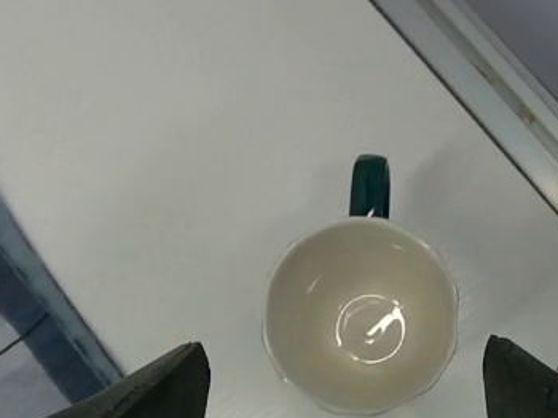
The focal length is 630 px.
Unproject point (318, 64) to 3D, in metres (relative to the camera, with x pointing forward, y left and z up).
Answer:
(0.416, -0.026, 0.092)

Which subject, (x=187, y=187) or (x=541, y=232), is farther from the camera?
(x=187, y=187)

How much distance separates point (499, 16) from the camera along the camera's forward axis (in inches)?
15.86

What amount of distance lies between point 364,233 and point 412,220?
4.48 inches

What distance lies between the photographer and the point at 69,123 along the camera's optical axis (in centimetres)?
43.4

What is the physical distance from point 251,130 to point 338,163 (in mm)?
60

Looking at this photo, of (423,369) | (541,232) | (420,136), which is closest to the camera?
(423,369)

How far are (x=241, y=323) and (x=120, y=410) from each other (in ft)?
0.917

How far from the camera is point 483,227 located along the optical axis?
1.210ft

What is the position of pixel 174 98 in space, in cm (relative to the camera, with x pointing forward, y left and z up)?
(42.6, 6.5, 7.0)

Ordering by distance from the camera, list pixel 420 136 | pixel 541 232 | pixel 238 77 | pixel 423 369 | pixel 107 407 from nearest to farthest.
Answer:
pixel 107 407
pixel 423 369
pixel 541 232
pixel 420 136
pixel 238 77

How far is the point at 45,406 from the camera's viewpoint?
38.0 centimetres

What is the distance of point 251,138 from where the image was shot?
41.0 cm

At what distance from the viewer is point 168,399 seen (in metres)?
0.120

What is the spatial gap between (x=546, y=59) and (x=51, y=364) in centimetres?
35.4

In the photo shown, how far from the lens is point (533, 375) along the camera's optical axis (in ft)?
0.354

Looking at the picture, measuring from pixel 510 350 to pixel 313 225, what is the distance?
26.3cm

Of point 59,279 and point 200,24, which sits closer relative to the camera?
point 59,279

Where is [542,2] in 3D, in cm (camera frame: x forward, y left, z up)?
(35.5, -15.1, 11.8)

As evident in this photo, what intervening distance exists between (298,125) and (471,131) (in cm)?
10.8

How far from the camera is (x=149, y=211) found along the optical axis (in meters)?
0.408

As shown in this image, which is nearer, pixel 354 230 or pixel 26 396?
pixel 354 230

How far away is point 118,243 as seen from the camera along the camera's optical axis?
406 mm
